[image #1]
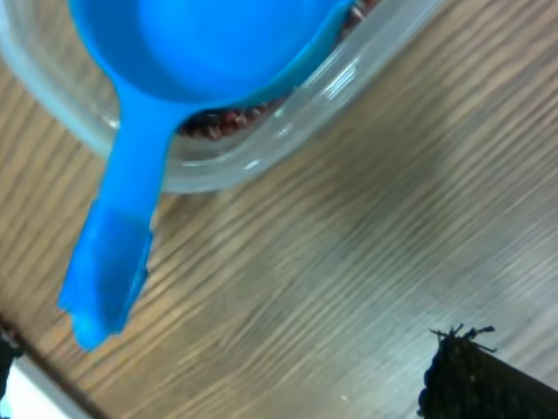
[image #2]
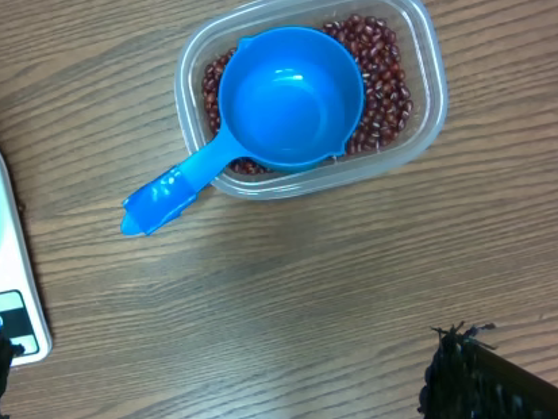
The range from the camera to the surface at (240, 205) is 343 mm.
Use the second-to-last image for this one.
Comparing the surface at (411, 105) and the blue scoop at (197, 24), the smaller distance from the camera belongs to the blue scoop at (197, 24).
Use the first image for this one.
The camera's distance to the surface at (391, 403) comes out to 242 mm.
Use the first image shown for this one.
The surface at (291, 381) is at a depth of 242 mm.
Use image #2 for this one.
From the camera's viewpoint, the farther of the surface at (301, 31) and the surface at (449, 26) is the surface at (449, 26).
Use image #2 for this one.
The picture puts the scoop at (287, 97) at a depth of 308 mm.
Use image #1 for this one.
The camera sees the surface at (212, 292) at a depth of 230 mm.
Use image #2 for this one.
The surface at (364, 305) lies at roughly 359 mm from the camera.
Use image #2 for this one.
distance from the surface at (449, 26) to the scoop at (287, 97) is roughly 141 mm
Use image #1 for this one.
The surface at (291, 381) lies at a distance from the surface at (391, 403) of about 53 mm.
